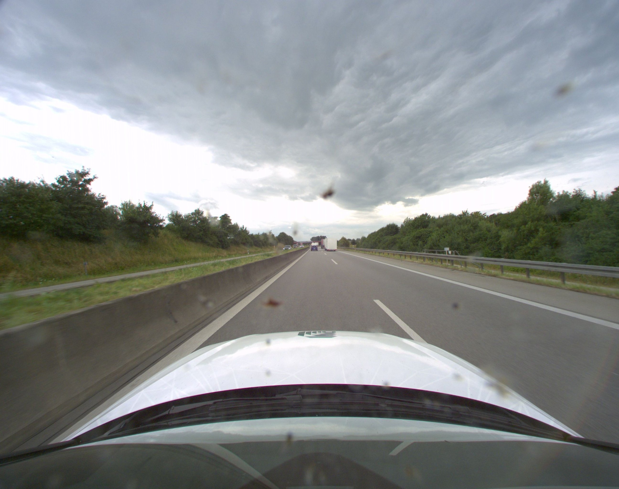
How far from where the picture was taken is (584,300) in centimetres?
585

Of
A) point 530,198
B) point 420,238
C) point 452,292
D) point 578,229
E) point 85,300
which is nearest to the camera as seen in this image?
point 85,300

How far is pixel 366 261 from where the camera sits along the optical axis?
65.4 ft

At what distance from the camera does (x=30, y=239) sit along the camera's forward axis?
63.8 ft

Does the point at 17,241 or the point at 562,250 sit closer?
the point at 17,241

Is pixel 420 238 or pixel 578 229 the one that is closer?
pixel 578 229

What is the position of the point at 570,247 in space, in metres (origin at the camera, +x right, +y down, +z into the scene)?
(26.40, 0.42, 23.82)

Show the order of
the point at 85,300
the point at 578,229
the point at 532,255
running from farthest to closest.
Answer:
1. the point at 532,255
2. the point at 578,229
3. the point at 85,300

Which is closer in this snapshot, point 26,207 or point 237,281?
point 237,281

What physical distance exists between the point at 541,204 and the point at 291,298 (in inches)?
1482

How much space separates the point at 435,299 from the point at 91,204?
100 ft

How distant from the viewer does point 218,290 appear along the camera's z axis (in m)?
5.97

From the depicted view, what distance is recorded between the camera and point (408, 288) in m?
7.84

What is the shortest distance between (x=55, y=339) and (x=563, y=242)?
42.1 meters

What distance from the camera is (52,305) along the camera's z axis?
2930 mm

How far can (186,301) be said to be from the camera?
4.55 metres

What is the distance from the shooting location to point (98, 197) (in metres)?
24.1

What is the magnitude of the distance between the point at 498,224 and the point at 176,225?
6046 centimetres

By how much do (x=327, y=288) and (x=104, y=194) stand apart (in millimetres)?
28555

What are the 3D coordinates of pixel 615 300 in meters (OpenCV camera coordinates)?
(7.48, 1.40, 5.75)

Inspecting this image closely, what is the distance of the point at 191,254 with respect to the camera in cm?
3784

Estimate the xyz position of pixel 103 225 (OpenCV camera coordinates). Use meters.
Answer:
(-21.49, -1.74, 23.64)

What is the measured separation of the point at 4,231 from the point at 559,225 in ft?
179
